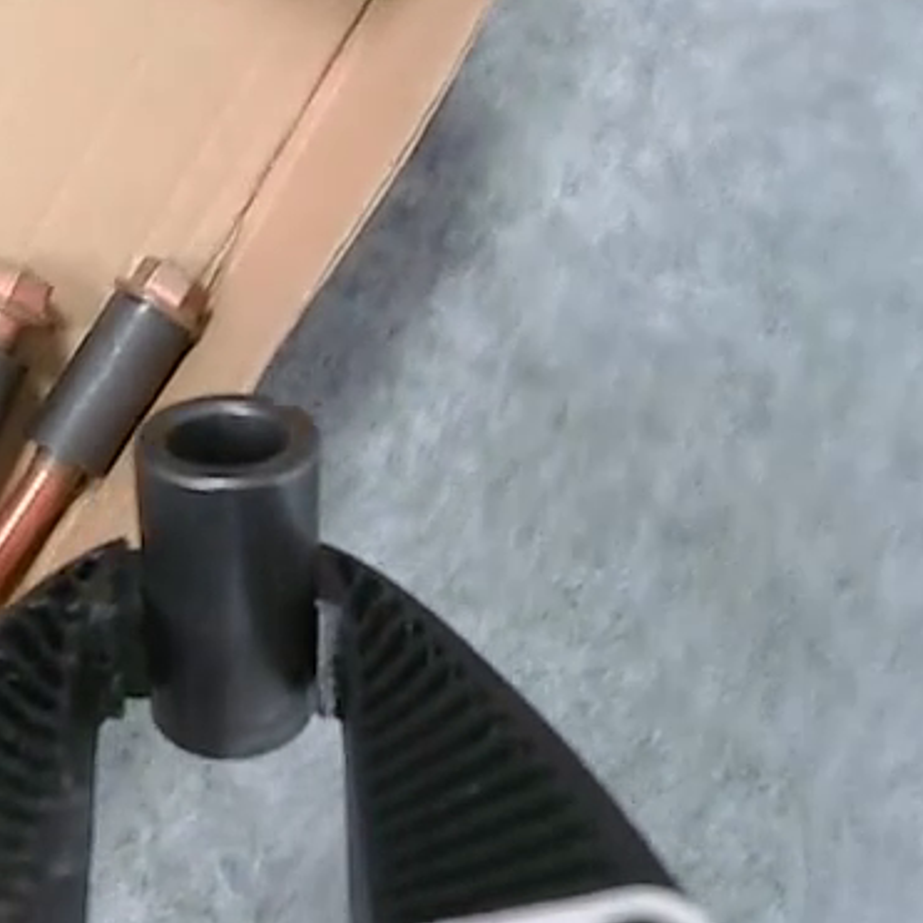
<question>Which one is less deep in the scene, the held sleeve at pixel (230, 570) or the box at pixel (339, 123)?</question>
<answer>The held sleeve.</answer>
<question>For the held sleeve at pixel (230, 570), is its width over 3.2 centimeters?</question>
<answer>No.</answer>
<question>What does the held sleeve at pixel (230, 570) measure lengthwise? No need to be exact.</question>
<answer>Approximately 4 centimeters.</answer>
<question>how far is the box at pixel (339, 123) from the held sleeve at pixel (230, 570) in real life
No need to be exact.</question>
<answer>Approximately 13 centimeters.</answer>
